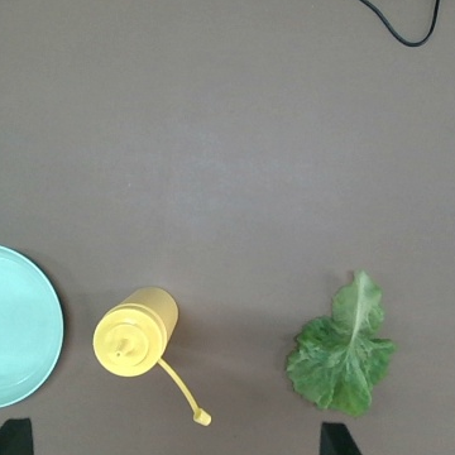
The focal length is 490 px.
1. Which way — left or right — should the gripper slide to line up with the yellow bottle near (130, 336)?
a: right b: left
b
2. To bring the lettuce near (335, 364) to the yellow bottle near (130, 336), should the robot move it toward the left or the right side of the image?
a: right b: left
b
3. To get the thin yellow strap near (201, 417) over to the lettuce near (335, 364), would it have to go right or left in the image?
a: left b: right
b
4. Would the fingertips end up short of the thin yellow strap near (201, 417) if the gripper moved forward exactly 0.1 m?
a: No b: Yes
b
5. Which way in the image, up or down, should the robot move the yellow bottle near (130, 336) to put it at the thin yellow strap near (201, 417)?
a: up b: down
b
